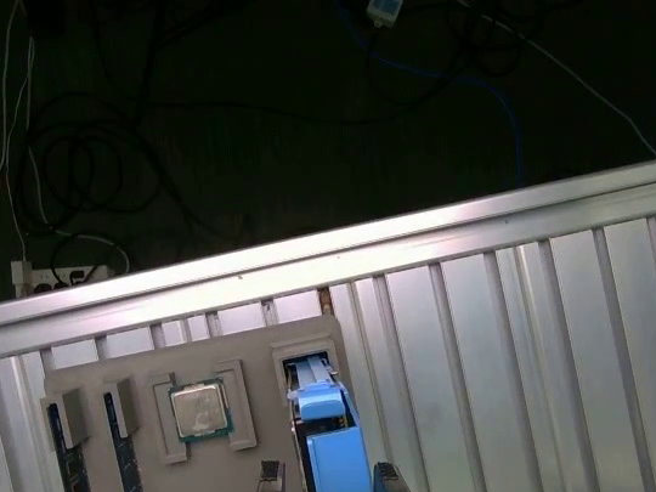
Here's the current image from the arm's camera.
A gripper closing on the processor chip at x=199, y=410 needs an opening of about 3.5 centimeters.
